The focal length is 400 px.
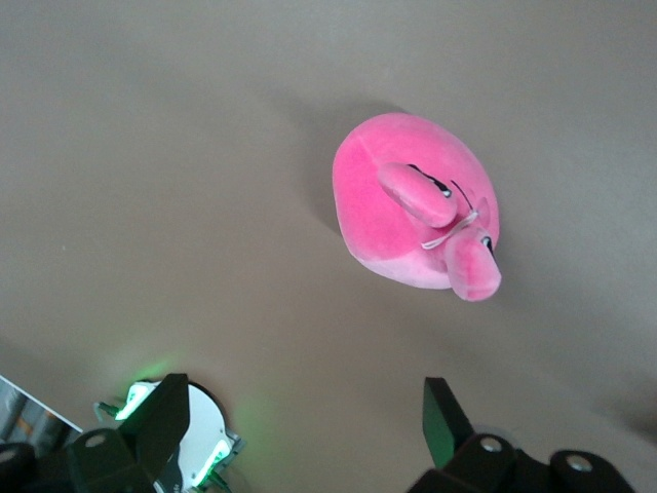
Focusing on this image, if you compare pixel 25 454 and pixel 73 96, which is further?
pixel 73 96

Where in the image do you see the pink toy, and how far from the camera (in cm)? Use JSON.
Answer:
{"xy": [411, 205], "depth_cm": 26.8}

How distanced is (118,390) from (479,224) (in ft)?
1.997

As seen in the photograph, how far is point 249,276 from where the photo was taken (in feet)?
1.698

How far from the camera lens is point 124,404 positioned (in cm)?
63.8

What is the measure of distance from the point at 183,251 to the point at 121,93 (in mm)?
202

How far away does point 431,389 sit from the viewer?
0.138 m

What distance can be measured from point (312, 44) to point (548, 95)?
0.792 ft

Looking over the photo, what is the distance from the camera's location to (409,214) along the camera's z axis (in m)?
0.306

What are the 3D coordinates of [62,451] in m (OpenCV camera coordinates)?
(-0.072, 0.054, 0.106)

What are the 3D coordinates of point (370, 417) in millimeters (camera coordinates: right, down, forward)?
(54, 233, 555)

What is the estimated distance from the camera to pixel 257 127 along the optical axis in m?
0.451

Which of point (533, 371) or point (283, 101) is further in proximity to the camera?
point (533, 371)

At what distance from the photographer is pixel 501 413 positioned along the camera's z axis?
51.4 cm

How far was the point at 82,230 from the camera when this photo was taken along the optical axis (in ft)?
1.785

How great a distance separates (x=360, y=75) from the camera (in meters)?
0.412

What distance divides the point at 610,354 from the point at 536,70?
0.332m

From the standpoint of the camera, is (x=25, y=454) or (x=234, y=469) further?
(x=234, y=469)
